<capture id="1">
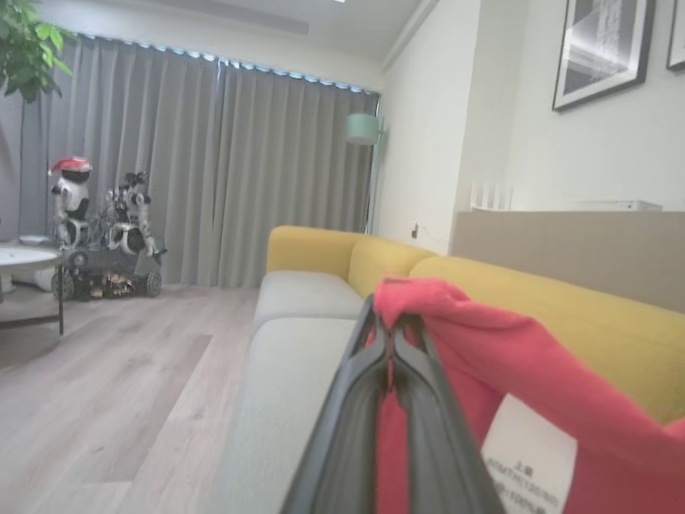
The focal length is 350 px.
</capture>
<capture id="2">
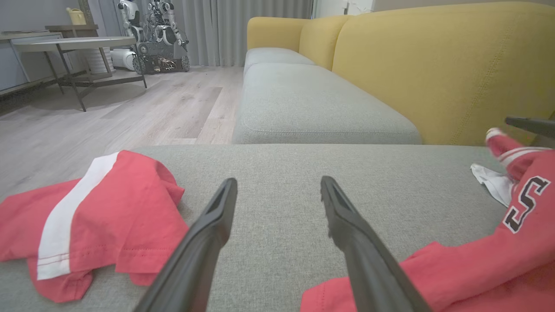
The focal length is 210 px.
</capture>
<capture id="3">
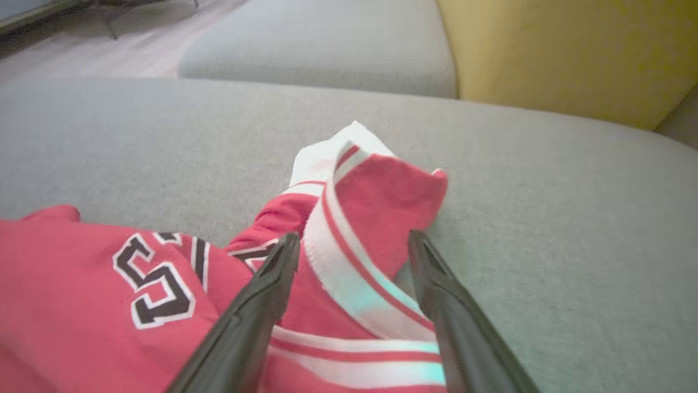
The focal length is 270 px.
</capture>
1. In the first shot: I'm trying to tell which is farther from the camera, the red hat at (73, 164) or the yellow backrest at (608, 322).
red hat
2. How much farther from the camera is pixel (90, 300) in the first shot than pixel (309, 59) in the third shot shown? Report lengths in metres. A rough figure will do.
2.2
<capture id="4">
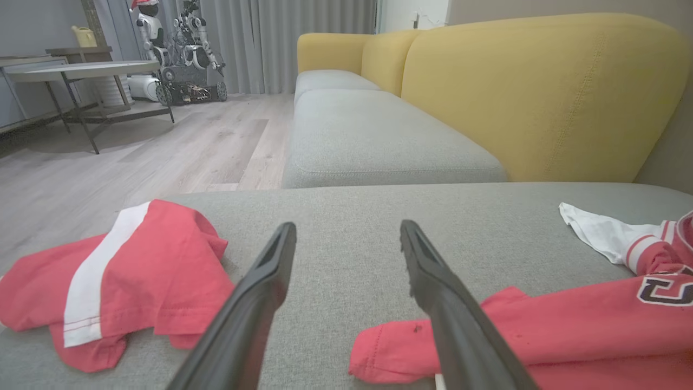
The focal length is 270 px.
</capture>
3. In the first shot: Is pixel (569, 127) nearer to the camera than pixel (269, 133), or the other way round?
pixel (569, 127)
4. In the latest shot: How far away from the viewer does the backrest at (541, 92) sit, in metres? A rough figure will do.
0.6
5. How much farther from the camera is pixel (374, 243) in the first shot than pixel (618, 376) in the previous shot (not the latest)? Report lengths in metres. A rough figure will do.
2.1
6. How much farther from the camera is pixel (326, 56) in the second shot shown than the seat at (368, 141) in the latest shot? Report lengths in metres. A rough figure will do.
0.9
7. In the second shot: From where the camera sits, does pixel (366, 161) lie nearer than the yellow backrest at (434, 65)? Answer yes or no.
yes
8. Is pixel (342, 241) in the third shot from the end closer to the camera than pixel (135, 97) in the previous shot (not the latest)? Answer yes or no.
yes
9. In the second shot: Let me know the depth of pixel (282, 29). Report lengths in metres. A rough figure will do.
2.4
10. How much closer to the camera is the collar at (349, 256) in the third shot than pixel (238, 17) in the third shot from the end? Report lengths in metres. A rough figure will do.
3.0
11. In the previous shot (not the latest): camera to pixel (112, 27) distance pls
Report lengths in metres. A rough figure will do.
1.7
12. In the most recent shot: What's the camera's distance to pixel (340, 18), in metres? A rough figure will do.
3.2
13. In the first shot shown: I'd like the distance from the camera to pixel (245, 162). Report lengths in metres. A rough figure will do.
3.5
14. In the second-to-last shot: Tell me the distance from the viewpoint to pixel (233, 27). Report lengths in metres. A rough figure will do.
0.5
